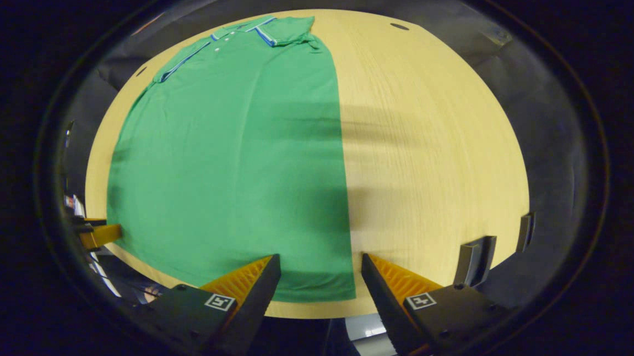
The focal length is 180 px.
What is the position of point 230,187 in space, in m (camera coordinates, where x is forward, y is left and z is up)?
(0.143, 0.077, -0.009)

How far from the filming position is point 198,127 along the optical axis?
15.7 cm

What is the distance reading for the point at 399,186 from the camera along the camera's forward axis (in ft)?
0.472

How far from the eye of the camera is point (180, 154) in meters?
0.149

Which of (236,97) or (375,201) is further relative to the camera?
(236,97)

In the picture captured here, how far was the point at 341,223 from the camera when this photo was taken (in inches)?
5.42

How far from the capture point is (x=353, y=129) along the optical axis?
15.7cm

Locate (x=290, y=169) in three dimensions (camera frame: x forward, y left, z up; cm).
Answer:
(14.8, 2.3, 0.8)

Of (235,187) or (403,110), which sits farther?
(403,110)

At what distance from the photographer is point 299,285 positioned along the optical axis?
126 mm

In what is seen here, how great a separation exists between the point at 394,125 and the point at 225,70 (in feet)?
0.786

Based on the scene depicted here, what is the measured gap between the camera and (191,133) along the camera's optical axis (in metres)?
0.155

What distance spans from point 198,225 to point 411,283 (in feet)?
0.608

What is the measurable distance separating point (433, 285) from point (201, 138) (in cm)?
24.8

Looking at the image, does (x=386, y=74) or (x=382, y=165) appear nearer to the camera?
(x=382, y=165)

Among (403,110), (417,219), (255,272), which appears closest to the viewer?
(255,272)

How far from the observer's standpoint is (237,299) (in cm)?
6.9

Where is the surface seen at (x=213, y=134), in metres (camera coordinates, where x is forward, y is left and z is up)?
(0.154, 0.106, 0.052)

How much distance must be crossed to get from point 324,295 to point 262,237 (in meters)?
0.082

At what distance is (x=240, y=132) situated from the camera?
15.5cm

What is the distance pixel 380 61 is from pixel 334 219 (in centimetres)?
24.9

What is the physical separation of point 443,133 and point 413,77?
10.7cm

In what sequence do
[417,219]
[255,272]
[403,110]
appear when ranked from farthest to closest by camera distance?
1. [403,110]
2. [417,219]
3. [255,272]
